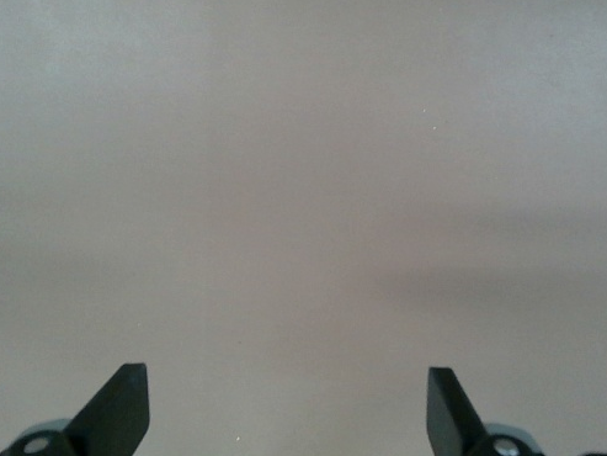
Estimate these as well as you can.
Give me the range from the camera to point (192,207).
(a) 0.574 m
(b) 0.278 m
a
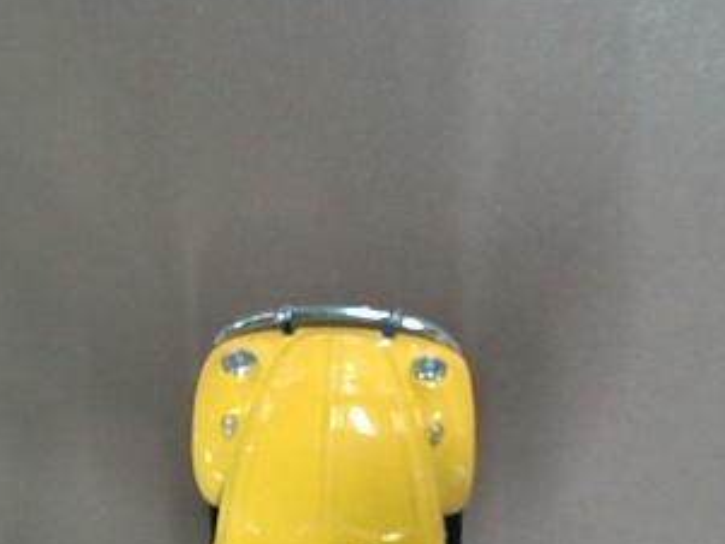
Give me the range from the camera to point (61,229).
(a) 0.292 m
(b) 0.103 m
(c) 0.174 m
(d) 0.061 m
c
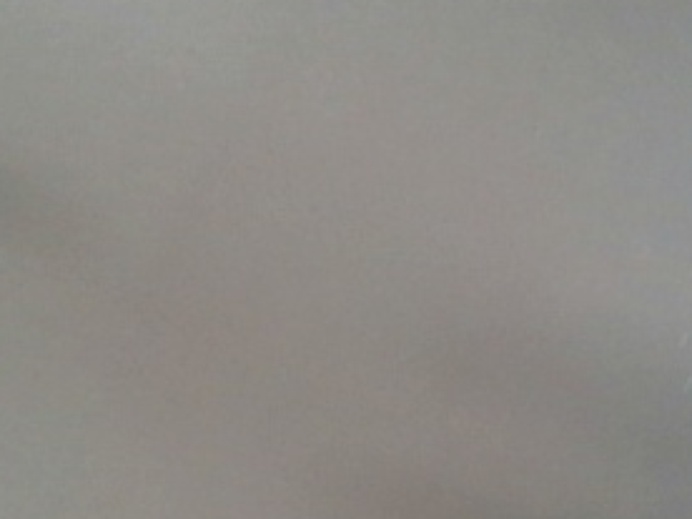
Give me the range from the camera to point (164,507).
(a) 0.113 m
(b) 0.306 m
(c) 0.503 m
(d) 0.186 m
c
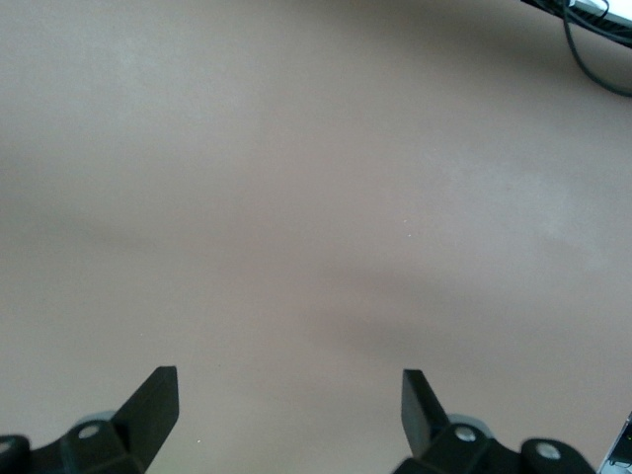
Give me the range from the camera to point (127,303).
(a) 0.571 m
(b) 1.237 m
a
